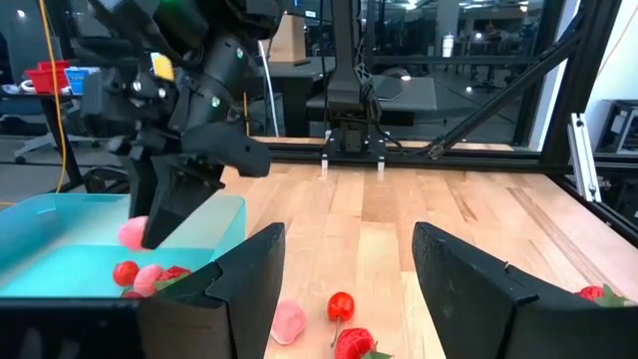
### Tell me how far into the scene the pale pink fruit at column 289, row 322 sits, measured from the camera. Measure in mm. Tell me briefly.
Somewhere near 262 mm.

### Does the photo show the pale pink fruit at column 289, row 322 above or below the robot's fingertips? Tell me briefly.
In the photo, the pale pink fruit at column 289, row 322 is below the robot's fingertips.

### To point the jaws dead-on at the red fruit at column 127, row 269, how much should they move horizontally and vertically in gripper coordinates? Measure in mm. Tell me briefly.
Move 208 mm left and 138 mm down.

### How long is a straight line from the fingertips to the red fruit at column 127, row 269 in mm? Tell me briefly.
Close to 306 mm.

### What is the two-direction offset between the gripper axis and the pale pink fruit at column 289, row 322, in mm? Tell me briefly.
The gripper should go 37 mm left and 141 mm down.

